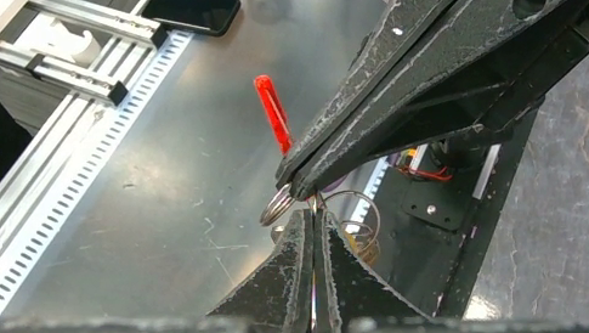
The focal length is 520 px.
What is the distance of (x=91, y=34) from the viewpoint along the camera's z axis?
832 mm

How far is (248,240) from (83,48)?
41.0cm

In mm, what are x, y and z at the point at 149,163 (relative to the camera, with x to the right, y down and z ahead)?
(-190, -4, 702)

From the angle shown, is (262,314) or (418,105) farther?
(418,105)

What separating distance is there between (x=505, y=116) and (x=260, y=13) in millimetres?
653

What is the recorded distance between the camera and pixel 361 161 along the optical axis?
0.16m

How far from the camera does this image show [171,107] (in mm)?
737

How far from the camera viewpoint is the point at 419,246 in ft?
1.93

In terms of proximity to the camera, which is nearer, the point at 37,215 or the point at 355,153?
the point at 355,153

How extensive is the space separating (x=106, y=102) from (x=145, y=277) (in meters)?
0.27

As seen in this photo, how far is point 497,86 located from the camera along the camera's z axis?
169 mm

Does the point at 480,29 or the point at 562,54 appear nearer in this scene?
the point at 480,29

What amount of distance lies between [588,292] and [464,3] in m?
0.51

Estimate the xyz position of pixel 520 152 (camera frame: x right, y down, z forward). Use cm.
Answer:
(27.3, -1.7, 61.6)

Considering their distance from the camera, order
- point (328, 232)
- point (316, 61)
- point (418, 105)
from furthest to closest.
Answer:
point (316, 61) → point (418, 105) → point (328, 232)

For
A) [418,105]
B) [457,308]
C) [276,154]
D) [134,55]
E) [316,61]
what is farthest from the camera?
[134,55]

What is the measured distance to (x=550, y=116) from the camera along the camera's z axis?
63.0 centimetres

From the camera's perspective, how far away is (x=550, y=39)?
0.15 metres

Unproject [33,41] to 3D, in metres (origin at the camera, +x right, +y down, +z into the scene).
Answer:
(-0.409, -0.196, 0.836)

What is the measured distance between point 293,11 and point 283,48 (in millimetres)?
69

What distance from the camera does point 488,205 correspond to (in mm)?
597

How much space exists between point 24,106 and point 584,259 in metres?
1.84

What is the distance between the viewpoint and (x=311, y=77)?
2.352ft
